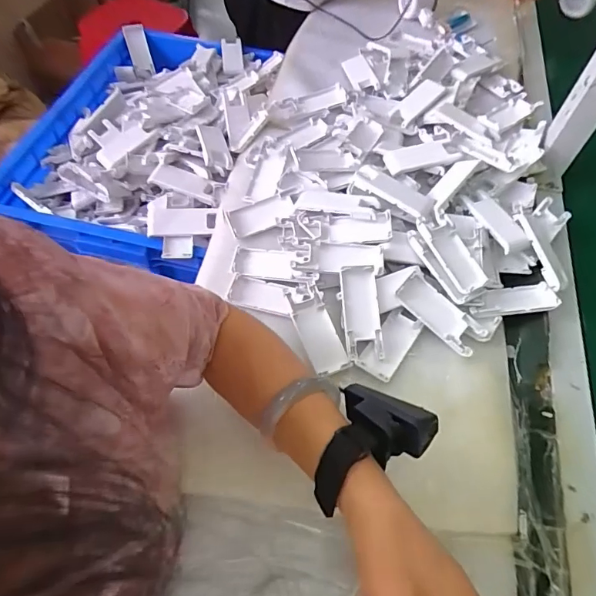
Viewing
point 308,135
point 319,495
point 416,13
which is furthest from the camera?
point 416,13

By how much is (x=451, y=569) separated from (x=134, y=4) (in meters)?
1.529

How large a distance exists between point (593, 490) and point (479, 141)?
0.451 meters

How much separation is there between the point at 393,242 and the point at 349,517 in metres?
0.329

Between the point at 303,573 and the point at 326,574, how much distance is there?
21 mm

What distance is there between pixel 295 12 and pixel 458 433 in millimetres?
825

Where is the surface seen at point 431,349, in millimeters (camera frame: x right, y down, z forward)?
(144, 55, 475)

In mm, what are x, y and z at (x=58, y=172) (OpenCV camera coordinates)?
(-362, -189, 667)

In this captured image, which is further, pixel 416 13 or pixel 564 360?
pixel 416 13

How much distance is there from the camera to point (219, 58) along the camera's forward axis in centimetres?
85.9

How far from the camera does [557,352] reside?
1.607 ft

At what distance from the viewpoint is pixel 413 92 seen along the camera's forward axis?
67.6 cm

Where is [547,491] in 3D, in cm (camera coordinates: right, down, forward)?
(23.4, 18.2, 41.5)

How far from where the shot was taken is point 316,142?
63.0 centimetres

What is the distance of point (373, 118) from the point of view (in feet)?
2.115

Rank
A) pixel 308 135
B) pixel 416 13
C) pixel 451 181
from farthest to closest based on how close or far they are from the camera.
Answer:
1. pixel 416 13
2. pixel 308 135
3. pixel 451 181

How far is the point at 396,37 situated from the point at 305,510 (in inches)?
31.16

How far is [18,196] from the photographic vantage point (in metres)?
0.654

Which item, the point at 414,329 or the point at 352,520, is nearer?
the point at 352,520

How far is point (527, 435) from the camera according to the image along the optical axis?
444mm

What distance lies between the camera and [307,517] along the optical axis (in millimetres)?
396

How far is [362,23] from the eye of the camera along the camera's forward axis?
0.841 m

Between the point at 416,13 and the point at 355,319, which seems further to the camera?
the point at 416,13
